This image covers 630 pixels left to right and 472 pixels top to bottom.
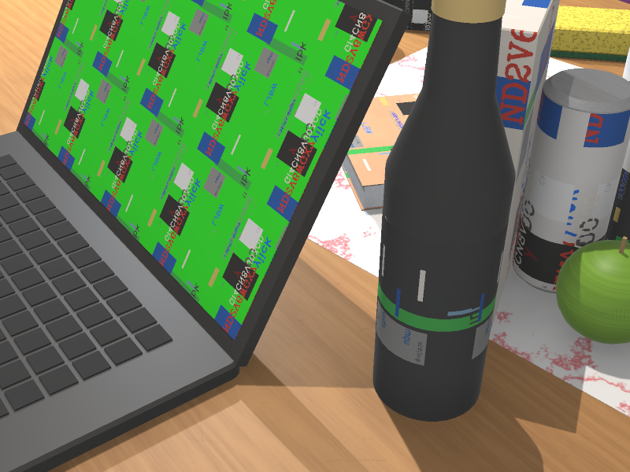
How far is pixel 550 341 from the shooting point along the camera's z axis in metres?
0.495

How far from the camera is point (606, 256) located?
471 mm

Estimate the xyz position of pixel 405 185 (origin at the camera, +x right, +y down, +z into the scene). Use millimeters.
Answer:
(40, -23, 372)

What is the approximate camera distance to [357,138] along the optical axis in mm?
655

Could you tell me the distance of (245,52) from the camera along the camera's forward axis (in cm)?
49.1

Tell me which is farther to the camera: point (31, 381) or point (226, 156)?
point (226, 156)

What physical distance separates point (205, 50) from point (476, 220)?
23.0 centimetres

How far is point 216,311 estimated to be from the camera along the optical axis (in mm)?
479

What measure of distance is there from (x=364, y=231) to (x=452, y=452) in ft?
0.656

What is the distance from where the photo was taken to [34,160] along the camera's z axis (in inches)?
25.37

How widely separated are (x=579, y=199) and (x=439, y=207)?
6.12 inches

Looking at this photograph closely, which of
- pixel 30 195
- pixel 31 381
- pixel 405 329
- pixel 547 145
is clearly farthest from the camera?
pixel 30 195

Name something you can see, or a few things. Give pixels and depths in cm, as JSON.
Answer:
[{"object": "can", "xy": [571, 171], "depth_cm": 47.7}]

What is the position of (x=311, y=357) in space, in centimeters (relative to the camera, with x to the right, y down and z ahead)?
(-0.2, 7.0, 48.4)

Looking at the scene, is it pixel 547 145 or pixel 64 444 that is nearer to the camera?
pixel 64 444

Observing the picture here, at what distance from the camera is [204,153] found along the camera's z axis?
1.660ft

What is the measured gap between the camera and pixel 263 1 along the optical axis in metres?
0.485

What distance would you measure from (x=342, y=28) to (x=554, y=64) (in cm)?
45.1
